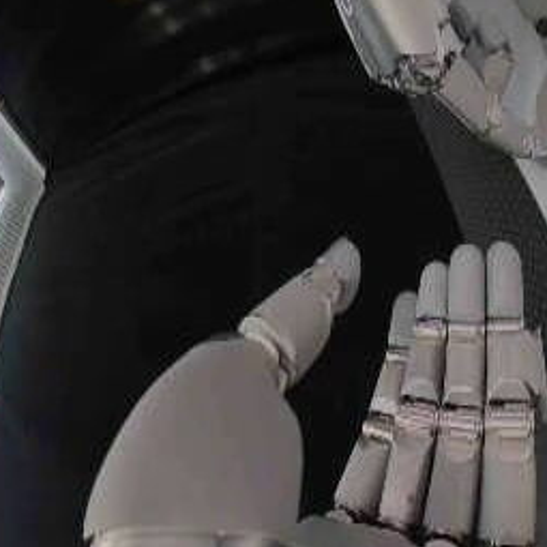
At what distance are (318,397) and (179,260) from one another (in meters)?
0.54

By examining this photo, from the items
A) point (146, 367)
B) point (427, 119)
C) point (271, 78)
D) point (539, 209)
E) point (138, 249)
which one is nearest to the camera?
point (539, 209)

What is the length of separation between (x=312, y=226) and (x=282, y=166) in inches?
9.39

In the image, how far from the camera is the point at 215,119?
1.16m

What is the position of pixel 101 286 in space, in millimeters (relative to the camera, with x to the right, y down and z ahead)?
(-589, 12, 924)

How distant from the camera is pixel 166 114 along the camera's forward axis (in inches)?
51.62

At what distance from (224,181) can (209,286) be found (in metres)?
0.33

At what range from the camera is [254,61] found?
1267 millimetres

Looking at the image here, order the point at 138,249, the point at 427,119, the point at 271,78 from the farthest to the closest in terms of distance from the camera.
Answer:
the point at 271,78 > the point at 138,249 > the point at 427,119

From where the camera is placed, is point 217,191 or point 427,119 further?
point 217,191

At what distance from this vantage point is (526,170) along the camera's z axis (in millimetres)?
190

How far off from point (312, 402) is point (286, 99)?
946 mm

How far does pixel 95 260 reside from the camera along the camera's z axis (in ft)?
3.27

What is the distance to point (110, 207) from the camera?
1.11 metres

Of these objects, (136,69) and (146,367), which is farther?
(136,69)

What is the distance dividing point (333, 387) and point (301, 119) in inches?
31.34

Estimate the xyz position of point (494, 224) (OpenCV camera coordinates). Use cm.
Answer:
(23.8, -5.6, 26.3)

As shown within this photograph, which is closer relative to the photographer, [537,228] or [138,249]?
[537,228]

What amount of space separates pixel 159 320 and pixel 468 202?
748 millimetres

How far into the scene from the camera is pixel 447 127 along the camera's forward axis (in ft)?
1.14

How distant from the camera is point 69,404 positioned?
0.76m

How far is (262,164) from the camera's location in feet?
3.12

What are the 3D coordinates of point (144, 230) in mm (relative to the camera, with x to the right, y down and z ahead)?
(-443, -130, 974)
